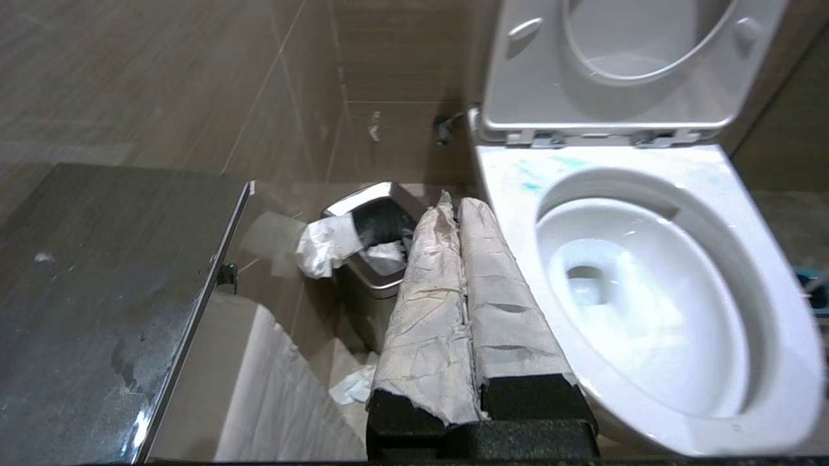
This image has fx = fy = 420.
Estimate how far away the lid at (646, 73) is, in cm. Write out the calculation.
Real size ≈ 39.3 cm
Edges: (488, 73), (756, 73)
Apparent size = 756 − 488 = 268 px
Distance = focal length × real size / apparent size = 420 × 39.3 / 268 = 61.6 cm
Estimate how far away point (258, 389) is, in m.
0.277
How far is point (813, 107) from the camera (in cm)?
94.9
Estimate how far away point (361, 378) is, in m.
0.900
